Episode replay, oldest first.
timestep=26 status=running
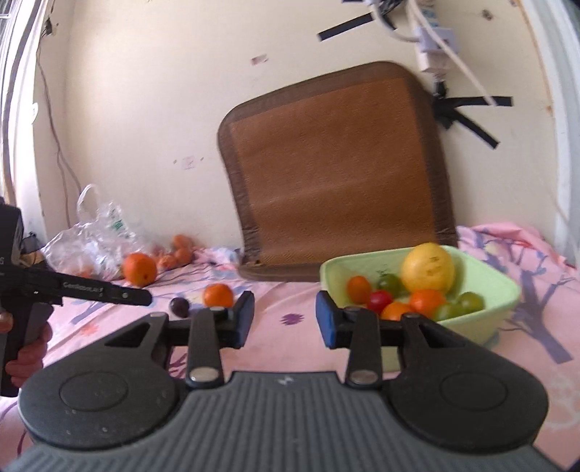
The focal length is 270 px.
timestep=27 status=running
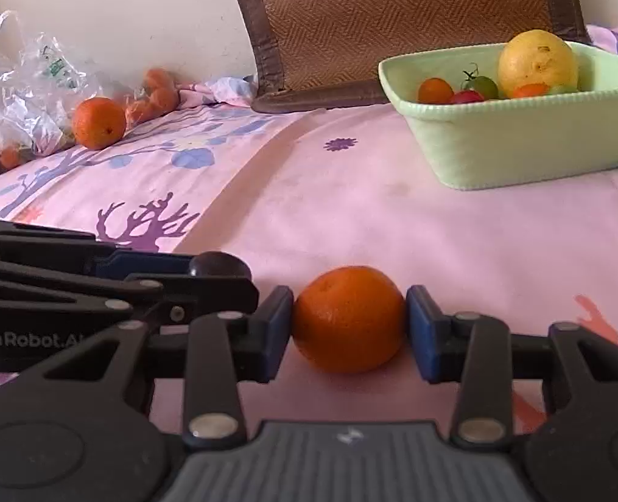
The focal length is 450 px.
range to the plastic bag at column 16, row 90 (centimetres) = 54.4
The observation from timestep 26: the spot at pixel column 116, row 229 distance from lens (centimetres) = 55.8
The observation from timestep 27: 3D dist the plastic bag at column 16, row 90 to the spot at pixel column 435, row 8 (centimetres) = 59.0
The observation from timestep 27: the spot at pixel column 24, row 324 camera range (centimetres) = 9.7
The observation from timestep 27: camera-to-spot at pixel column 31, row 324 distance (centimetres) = 9.8
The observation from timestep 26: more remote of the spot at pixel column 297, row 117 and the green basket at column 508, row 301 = spot at pixel column 297, row 117
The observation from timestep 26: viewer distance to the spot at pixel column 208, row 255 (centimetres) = 56.4
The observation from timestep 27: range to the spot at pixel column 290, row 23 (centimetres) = 49.6
